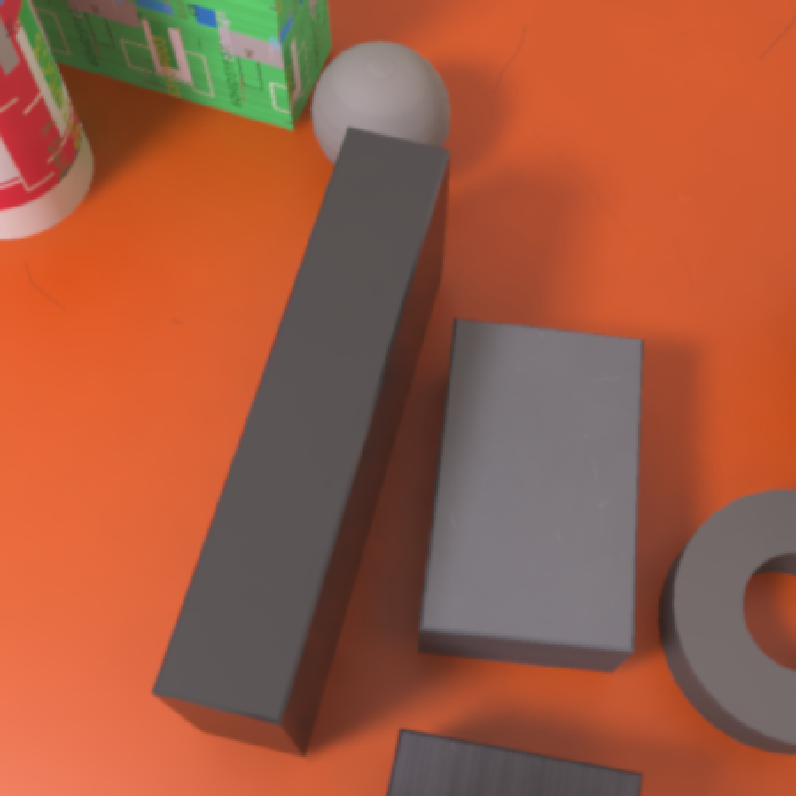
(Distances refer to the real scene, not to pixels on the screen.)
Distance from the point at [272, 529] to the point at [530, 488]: 7.3cm
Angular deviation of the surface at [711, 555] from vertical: 90 degrees
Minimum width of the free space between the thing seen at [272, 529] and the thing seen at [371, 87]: 1.7cm
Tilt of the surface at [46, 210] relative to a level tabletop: 90 degrees
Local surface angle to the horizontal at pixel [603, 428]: 0 degrees
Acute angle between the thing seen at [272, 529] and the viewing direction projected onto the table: 15 degrees
